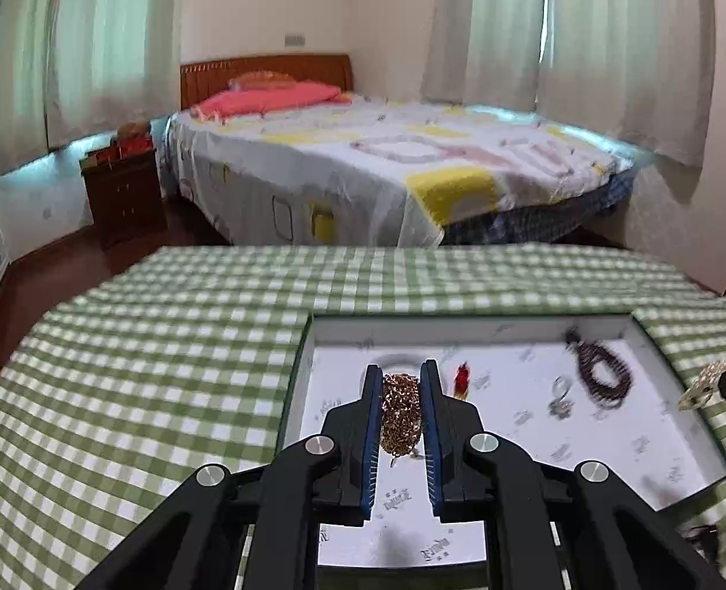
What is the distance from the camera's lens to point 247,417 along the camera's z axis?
0.261m

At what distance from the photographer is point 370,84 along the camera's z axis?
244.8 cm

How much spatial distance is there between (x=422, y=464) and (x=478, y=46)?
208.5 cm

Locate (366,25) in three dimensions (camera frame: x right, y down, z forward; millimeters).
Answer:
(-32, -2101, 2225)

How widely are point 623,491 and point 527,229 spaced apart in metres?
0.828

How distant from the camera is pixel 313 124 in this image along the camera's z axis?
114.8cm

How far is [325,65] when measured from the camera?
238.4 centimetres

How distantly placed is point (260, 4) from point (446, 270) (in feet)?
8.654

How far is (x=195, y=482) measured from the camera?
61 millimetres

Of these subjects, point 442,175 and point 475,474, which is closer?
point 475,474

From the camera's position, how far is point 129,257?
1.585 meters

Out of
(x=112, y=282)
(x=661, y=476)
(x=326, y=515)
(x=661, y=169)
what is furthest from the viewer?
(x=661, y=169)

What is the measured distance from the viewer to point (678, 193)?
1127 mm

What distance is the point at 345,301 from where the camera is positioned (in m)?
0.390

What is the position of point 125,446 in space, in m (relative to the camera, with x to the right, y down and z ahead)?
(-0.197, 0.122, 0.225)

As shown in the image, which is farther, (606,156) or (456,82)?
(456,82)

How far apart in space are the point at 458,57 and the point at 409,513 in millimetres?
2197
